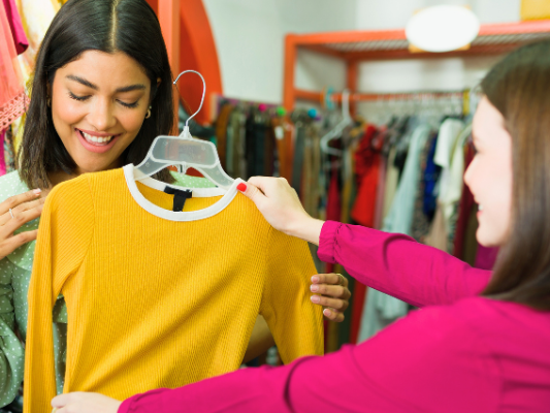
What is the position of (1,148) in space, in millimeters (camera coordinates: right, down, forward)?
(-736, -157, 1891)

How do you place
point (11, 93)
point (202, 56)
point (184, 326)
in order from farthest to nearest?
1. point (202, 56)
2. point (11, 93)
3. point (184, 326)

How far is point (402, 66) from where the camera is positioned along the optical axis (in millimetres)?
4550

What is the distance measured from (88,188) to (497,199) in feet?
2.21

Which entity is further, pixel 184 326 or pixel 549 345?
pixel 184 326

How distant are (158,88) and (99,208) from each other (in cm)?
39

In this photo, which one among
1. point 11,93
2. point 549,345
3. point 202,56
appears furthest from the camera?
point 202,56

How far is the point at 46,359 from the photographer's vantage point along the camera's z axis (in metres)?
1.19

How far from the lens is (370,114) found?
457 cm

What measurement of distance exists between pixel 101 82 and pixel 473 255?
7.55ft

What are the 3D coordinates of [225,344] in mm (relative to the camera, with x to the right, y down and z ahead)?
(-92, 255, 1338)

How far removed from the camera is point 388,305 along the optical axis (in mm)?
3577

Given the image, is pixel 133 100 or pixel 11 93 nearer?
pixel 133 100

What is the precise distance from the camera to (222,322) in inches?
52.5

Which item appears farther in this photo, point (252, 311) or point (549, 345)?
point (252, 311)

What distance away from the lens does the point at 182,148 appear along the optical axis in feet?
4.45

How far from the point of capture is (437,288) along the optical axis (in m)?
1.33

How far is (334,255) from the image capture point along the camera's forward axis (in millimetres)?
1409

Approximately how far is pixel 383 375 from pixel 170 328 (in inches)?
20.1

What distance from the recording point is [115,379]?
125 centimetres

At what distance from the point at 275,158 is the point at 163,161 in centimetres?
222

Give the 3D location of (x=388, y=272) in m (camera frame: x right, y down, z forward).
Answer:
(0.21, 0.12, 1.37)

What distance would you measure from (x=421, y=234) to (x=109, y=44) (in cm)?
240
